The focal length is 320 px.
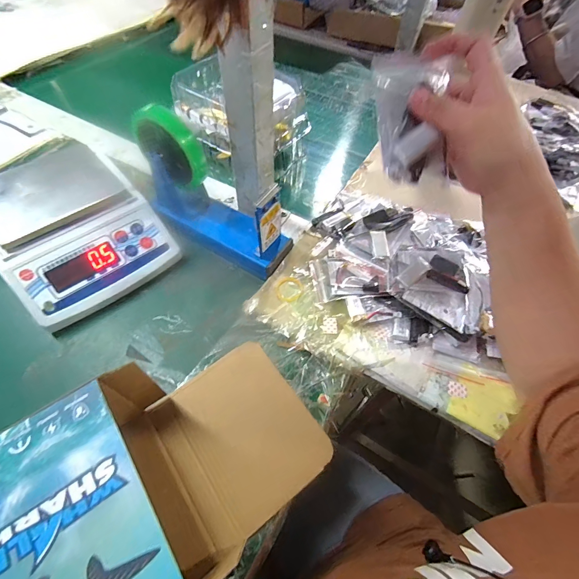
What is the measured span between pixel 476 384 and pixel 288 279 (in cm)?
23.8

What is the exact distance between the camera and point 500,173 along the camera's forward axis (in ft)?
0.758

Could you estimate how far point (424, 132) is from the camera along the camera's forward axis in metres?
0.241

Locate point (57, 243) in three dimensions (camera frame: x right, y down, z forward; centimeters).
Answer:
(-26.4, -5.2, 36.3)

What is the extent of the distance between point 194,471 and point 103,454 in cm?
11.2

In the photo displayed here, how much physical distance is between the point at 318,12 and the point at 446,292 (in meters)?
0.871

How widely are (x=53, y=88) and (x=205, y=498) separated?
35.22 inches

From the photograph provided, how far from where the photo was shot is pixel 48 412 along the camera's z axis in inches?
8.39

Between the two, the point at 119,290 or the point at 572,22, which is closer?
the point at 119,290

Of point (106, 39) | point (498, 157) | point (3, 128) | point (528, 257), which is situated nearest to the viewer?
point (498, 157)

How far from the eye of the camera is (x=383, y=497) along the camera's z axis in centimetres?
43.1

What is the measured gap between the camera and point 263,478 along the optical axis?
28.4 centimetres

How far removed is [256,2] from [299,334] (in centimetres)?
31.2

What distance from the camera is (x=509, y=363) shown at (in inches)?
11.75

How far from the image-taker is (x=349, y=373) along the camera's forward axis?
344 mm

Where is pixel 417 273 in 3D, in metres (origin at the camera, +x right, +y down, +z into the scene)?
(0.150, -0.019, 0.373)

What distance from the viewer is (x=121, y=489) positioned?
0.191m

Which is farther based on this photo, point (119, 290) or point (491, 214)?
point (119, 290)

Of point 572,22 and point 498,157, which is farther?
point 572,22

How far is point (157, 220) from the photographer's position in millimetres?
402

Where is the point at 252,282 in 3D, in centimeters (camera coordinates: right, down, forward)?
(-4.7, -0.8, 40.2)

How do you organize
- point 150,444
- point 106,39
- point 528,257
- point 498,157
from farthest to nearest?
point 106,39 → point 150,444 → point 528,257 → point 498,157

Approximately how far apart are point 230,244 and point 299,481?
273 mm
